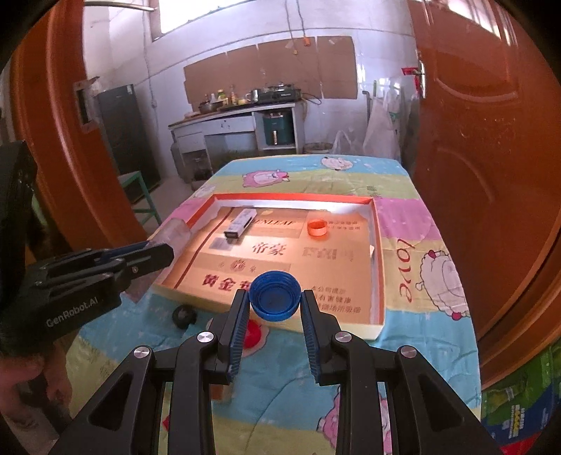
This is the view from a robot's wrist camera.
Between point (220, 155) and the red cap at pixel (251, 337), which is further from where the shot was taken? point (220, 155)
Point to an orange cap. (317, 228)
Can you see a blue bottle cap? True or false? true
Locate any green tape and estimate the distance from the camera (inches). not in the image
